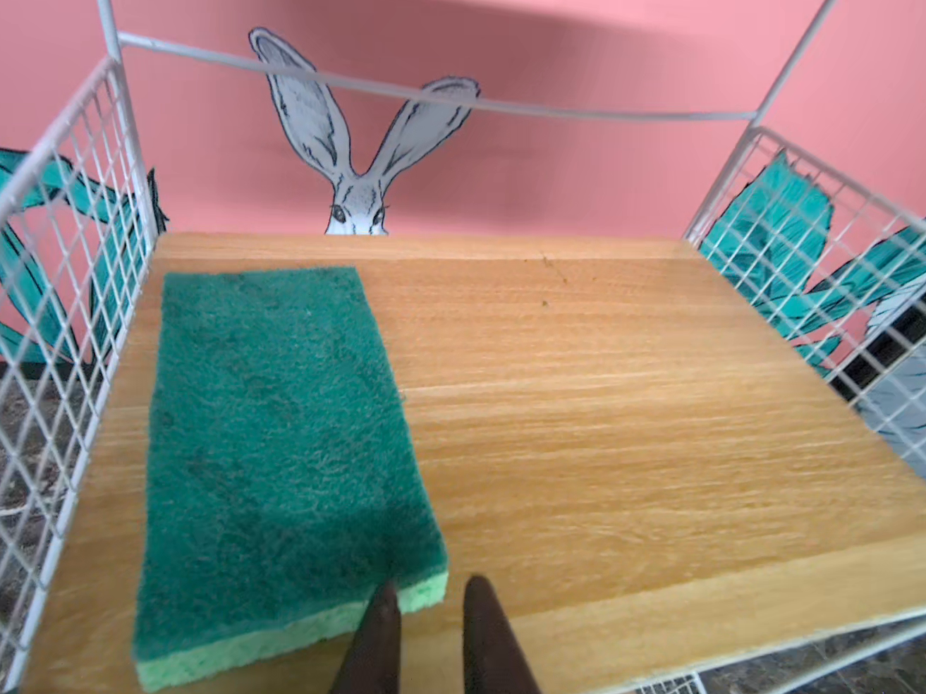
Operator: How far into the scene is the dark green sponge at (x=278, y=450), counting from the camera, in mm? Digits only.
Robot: 126
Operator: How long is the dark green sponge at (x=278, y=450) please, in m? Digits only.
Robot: 0.117
